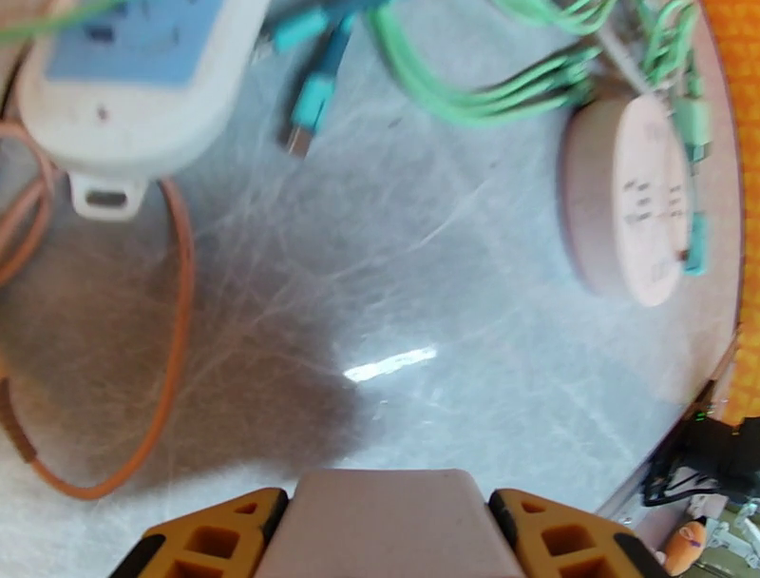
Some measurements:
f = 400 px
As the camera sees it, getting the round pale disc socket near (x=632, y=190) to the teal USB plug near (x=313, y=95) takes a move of 11 cm left, 0 cm up and 4 cm back.
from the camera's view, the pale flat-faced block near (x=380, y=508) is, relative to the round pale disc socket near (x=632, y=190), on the left.
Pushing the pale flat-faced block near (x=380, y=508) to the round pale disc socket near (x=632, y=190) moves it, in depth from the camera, farther
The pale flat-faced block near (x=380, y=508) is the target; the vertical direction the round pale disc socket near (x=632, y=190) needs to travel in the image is down.
